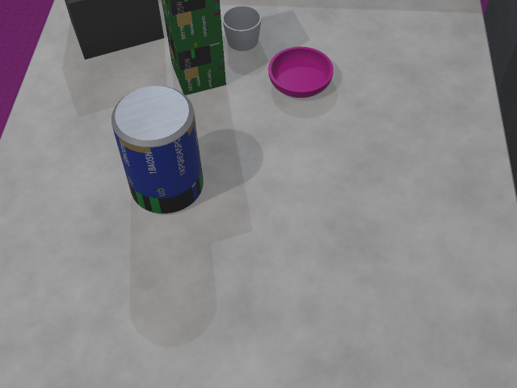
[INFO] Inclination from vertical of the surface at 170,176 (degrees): 0
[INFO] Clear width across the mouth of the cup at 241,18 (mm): 42
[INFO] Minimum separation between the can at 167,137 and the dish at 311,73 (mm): 132
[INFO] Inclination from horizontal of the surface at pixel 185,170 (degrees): 90
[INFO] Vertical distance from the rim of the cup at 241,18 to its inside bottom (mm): 32
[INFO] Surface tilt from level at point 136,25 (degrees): 90
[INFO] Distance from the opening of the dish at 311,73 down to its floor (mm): 14
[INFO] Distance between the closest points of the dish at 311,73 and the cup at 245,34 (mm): 39
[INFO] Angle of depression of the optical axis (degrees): 54
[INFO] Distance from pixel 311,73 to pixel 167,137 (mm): 253
